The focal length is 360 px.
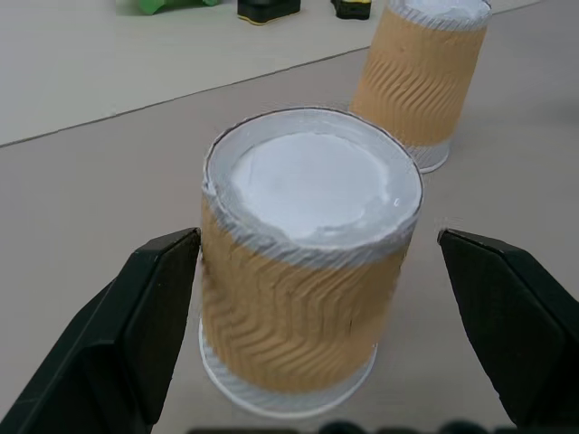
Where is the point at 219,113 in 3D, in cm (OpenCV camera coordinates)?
(-4.9, -7.2, 24.2)

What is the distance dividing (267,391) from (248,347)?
0.020 metres

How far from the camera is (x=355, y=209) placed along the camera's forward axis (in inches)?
3.33

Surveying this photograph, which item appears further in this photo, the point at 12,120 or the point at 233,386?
the point at 12,120

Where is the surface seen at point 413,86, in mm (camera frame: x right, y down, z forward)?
(63, -68, 182)

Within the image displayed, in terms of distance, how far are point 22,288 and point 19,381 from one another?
0.040 meters

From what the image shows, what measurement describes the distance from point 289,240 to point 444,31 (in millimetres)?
148

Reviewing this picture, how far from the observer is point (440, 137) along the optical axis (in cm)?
20.4

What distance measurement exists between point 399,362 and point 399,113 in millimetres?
129

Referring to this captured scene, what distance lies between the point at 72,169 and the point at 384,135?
172 mm

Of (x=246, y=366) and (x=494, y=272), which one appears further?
(x=246, y=366)

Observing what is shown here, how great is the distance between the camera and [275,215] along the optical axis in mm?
81

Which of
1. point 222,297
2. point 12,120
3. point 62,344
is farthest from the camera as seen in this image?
point 12,120

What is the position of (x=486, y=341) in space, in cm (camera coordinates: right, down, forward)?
(4.4, 2.8, 8.1)

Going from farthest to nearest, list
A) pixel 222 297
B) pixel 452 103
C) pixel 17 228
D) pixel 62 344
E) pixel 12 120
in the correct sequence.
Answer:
1. pixel 12 120
2. pixel 452 103
3. pixel 17 228
4. pixel 222 297
5. pixel 62 344

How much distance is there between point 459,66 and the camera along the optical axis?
0.582 ft

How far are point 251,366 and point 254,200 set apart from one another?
0.049 m

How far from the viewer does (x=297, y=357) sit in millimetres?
94

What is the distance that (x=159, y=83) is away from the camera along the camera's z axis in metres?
0.264

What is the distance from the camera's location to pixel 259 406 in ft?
0.367

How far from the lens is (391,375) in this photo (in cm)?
12.2

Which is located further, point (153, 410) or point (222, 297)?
point (222, 297)

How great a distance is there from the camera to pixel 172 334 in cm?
8.1
